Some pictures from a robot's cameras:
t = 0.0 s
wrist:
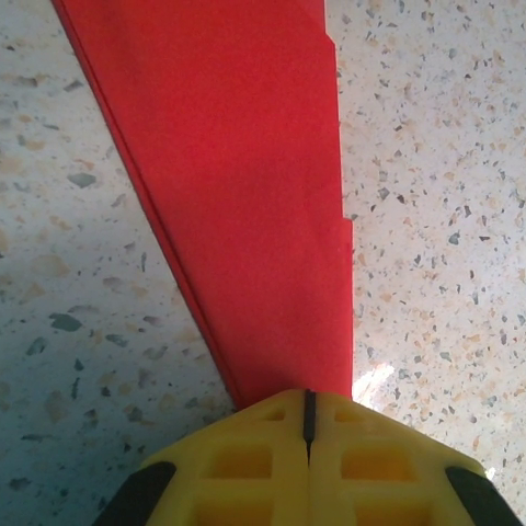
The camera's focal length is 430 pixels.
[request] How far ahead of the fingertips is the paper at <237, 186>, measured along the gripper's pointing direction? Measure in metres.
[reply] 0.014
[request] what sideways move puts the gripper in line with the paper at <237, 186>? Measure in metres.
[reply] left by 0.015
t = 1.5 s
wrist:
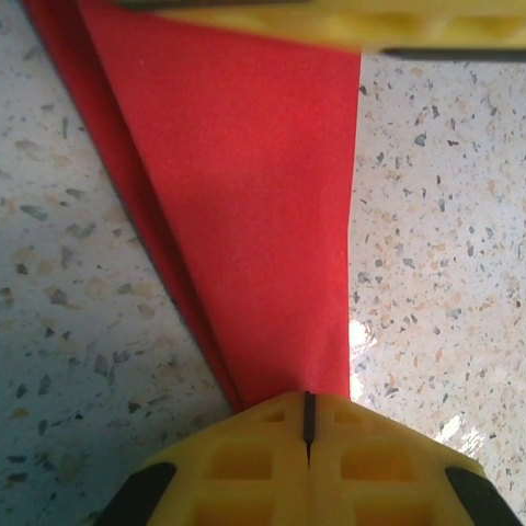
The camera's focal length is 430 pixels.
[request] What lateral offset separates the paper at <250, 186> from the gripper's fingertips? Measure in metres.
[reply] left by 0.012
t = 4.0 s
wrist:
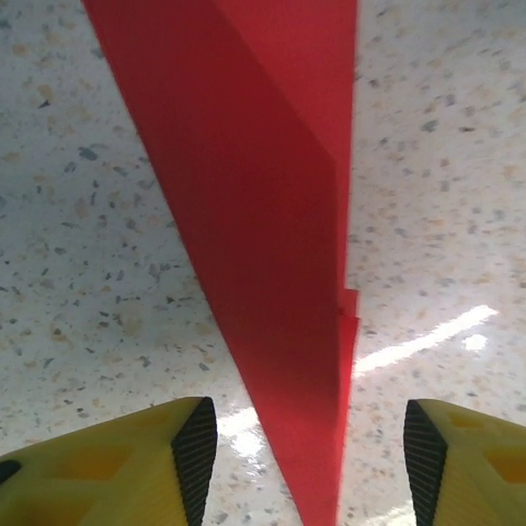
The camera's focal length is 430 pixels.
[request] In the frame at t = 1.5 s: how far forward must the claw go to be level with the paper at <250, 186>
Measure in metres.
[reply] 0.014
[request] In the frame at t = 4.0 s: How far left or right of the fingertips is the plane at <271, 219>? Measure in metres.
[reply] left by 0.012
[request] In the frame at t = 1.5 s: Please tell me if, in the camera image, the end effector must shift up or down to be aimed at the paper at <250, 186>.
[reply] up
